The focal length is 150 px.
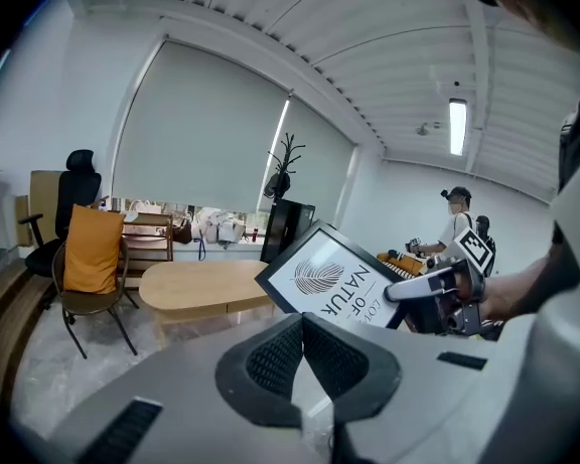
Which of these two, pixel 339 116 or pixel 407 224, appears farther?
pixel 407 224

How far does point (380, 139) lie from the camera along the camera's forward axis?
2.72 m

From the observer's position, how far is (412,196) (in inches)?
106.78

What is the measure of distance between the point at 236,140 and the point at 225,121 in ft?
0.85

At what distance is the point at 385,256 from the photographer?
2.88 m

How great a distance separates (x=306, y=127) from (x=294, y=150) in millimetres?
443

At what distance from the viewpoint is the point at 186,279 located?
85.3cm

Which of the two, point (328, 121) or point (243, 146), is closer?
point (243, 146)

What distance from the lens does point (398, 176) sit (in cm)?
294.1

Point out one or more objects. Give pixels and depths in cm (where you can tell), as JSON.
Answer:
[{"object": "strip light", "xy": [458, 127]}, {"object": "pale blind", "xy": [200, 138], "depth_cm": 140.5}]

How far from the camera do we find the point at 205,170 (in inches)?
61.43

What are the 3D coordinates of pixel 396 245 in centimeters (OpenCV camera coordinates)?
(233.0, 28.1, 290.0)

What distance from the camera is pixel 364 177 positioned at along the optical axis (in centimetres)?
295.6

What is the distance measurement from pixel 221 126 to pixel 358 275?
201.2 cm

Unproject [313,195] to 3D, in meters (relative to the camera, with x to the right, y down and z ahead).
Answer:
(0.405, -0.629, 2.565)

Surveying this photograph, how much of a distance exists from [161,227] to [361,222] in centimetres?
371.0

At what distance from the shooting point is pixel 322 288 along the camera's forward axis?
7.75 inches

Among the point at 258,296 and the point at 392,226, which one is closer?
the point at 258,296
